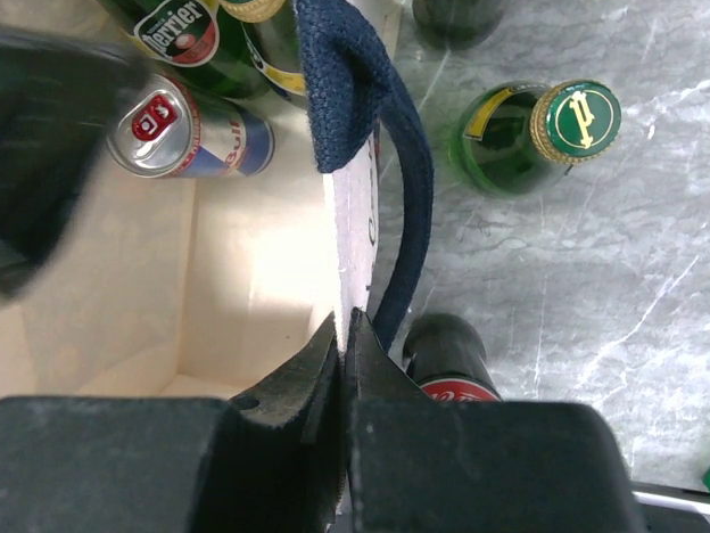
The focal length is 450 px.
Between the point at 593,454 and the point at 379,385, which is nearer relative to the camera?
the point at 593,454

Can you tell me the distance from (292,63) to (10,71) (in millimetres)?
128

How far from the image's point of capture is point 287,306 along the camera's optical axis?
376 mm

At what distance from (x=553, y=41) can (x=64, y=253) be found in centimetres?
34.7

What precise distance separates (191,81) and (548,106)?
20.8cm

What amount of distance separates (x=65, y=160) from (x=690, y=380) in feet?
1.40

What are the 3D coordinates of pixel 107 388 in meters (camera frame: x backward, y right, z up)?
(-0.310, -0.171, -0.085)

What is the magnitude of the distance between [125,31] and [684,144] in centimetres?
36.2

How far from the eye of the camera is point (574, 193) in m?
0.33

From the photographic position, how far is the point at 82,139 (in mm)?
132

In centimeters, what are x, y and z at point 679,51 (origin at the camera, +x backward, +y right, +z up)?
(-30.0, 22.4, 14.8)

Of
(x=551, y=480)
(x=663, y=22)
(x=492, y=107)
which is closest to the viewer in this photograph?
(x=551, y=480)

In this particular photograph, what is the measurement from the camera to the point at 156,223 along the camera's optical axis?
33.5 cm

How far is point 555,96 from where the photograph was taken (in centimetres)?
15.1

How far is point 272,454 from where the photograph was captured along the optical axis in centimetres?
4.9

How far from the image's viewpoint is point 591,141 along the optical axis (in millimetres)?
150

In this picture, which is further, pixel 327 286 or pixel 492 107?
pixel 327 286

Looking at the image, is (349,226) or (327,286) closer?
(349,226)

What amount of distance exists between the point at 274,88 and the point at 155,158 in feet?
0.26

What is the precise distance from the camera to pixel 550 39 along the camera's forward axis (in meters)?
0.31

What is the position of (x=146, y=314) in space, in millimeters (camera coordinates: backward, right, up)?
(-343, -160, -37)

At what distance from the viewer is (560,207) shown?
331mm

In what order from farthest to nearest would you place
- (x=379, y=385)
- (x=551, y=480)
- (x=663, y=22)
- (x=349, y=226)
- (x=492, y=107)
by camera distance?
(x=663, y=22) > (x=492, y=107) > (x=349, y=226) > (x=379, y=385) > (x=551, y=480)
